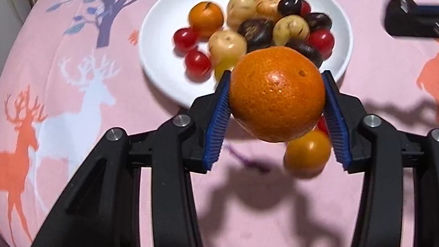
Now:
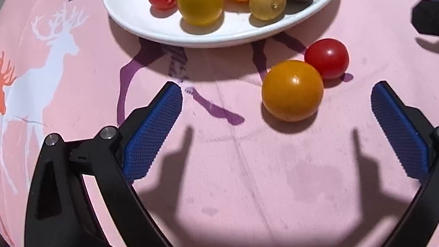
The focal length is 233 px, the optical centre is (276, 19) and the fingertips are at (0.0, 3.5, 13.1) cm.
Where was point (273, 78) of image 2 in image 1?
[295, 145]
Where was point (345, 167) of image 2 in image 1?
[344, 203]
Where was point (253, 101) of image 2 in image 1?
[278, 156]
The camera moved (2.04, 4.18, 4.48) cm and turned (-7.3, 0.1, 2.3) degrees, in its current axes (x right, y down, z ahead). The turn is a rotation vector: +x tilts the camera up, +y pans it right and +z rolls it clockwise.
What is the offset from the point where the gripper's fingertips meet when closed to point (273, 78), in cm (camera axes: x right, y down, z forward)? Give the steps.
Match in image 1: (295, 145)
Lens distortion: too large to triangulate
Estimated depth ~ 12.7 cm
Right of the camera = (x - centre x) * depth / focal length = (273 - 276) * 12.7 / 233 = -0.2 cm
Down from the camera = (y - centre y) * depth / focal length = (78 - 19) * 12.7 / 233 = 3.2 cm
Offset = (right, down, depth) - fingertips = (-0.2, 3.2, 12.7) - (0.0, 3.5, 13.1) = (-0.2, -0.3, -0.4) cm
Would the fingertips close on that exact spot? yes
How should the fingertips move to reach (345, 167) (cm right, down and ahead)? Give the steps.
Match in image 1: (344, 203)
Lens distortion: too large to triangulate
Estimated depth ~ 11.6 cm
Right of the camera ~ 4.2 cm
Down from the camera ~ 9.0 cm
Offset = (right, down, depth) - fingertips = (4.2, 9.0, 11.6) - (0.0, 3.5, 13.1) = (4.2, 5.5, -1.5) cm
Would the fingertips close on that exact spot? no
